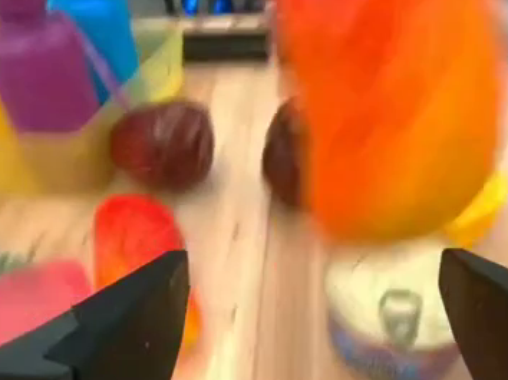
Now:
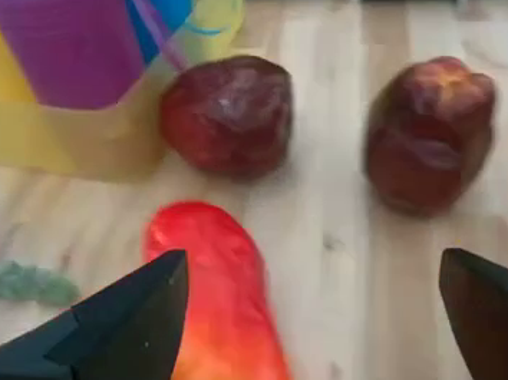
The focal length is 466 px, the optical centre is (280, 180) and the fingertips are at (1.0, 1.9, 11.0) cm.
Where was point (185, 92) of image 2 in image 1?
[130, 124]
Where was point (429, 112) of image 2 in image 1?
[302, 131]
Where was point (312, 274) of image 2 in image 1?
[222, 251]
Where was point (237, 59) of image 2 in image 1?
[173, 104]
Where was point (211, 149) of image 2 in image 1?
[149, 164]
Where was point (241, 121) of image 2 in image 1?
[172, 142]
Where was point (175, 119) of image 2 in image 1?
[122, 143]
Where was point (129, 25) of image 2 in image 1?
[89, 76]
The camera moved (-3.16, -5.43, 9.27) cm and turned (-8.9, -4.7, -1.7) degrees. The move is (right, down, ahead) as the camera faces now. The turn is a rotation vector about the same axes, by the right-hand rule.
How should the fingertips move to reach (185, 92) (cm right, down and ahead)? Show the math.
Match in image 1: (130, 124)
Lens distortion: small
Without the rotation = (130, 124) rotated by (8.9, 4.7, 1.7) degrees = (170, 47)
Shift in y = 47 - 92 = -45 px
Pixels from centre = 47 - 180 = -133 px
Depth = (focal length · move down - pixels from centre · move ahead) / shift = (466 · (-5.43) - (-133) · 9.27) / (-45) = (-2530.38 - (-1232.91)) / (-45) = -1297.47 / (-45) = 28.8 cm
Right of the camera = (x - centre x) · depth / focal length = (185 - 280) · 28.8 / 466 = -5.9 cm
Down from the camera = (y - centre y) · depth / focal length = (92 - 180) · 28.8 / 466 = -5.4 cm
Offset = (right, down, depth) - fingertips = (-5.9, -5.4, 28.8) - (1.0, 1.9, 11.0) = (-6.9, -7.3, 17.8) cm
Between the fingers? no
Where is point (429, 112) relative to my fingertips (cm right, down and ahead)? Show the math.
Match in image 1: (302, 131)
Lens distortion: small
Without the rotation = (302, 131) rotated by (8.9, 4.7, 1.7) degrees = (344, 57)
Shift in x = 344 - 429 = -85 px
Pixels from centre = 344 - 280 = 64 px
Depth = (focal length · move right - pixels from centre · move ahead) / shift = (466 · (-3.16) - 64 · 9.27) / (-85) = (-1472.56 - 593.28) / (-85) = -2065.84 / (-85) = 24.3 cm
Right of the camera = (x - centre x) · depth / focal length = (429 - 280) · 24.3 / 466 = 7.8 cm
Down from the camera = (y - centre y) · depth / focal length = (112 - 180) · 24.3 / 466 = -3.5 cm
Offset = (right, down, depth) - fingertips = (7.8, -3.5, 24.3) - (1.0, 1.9, 11.0) = (6.8, -5.4, 13.3) cm
Between the fingers? no
